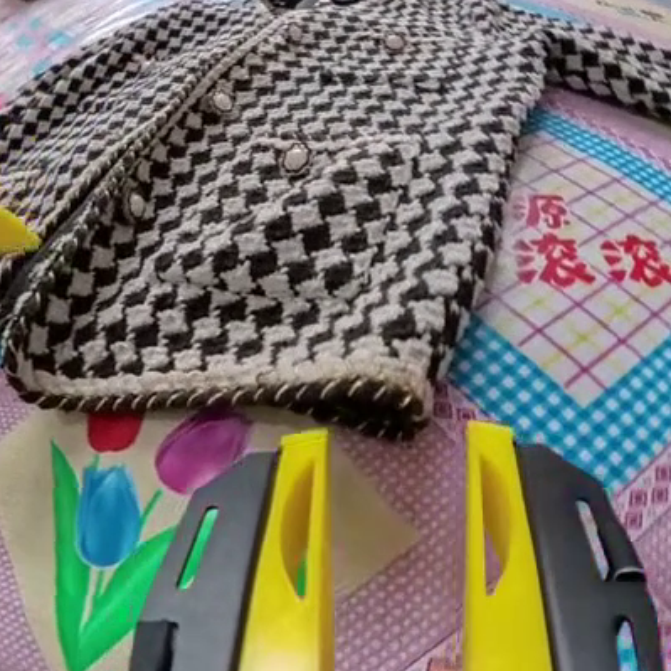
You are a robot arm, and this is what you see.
Please tell me the depth of the surface at (222, 643) as seen from the camera. In centimetres, please. Reply in plain English.
I'd say 6.3 cm.
camera to the surface at (290, 609) distance pls
In centimetres, please. Reply in plain English.
Estimated at 6.8 cm.
Depth reading at the surface at (661, 422), in centimetres? Reply in plain English.
It's about 15.2 cm away.
Tell me the distance between the camera and the surface at (29, 200). In centimetres, please. Reply in plain English.
32.6 cm.
distance camera the surface at (653, 243)
In centimetres, please. Reply in plain English.
It's roughly 20.3 cm from the lens.
